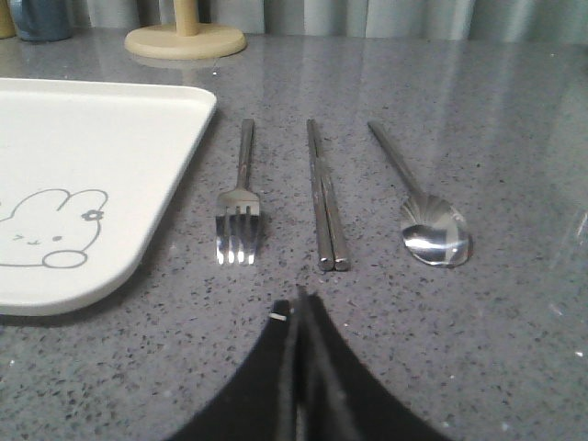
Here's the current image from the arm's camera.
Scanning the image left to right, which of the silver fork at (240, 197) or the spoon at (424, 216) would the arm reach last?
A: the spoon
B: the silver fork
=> A
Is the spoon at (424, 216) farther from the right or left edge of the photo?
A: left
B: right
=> A
